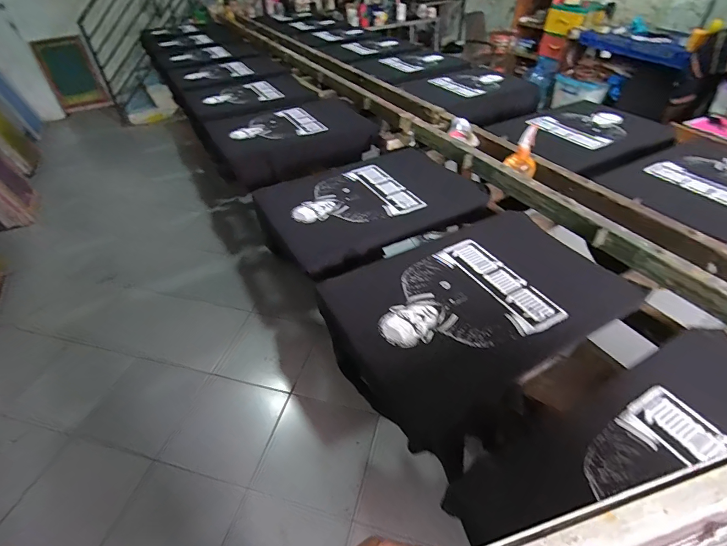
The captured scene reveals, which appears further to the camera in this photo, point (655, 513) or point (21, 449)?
point (21, 449)

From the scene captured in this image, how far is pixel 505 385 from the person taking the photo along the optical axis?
692 millimetres

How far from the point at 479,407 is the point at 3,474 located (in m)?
1.892

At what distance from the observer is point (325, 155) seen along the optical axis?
1.618 m

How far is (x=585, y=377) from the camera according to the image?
0.682 metres

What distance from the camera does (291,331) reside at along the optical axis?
1.972m

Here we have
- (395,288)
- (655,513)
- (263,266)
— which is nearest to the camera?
(655,513)

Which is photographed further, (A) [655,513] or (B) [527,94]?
(B) [527,94]

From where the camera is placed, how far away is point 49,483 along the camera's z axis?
1.373m

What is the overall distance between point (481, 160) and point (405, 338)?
0.775m

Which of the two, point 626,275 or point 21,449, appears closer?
point 626,275

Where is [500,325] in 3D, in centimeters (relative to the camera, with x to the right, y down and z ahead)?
(27.4, 10.5, 77.1)

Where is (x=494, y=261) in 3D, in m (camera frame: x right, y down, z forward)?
(0.311, -0.027, 0.918)

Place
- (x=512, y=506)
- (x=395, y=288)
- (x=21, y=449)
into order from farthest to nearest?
(x=21, y=449) > (x=395, y=288) > (x=512, y=506)

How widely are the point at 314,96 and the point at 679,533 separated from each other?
1.851 meters

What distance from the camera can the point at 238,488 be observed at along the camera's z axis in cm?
139.6

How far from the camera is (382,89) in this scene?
5.590ft

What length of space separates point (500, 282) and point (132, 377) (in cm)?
172.1

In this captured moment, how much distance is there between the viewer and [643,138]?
1.387 meters

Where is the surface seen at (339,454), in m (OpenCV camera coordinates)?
(-0.094, 0.709, 1.509)

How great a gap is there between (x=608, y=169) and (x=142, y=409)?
6.563 ft

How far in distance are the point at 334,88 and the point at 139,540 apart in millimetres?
1990

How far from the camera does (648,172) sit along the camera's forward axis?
1.200 metres
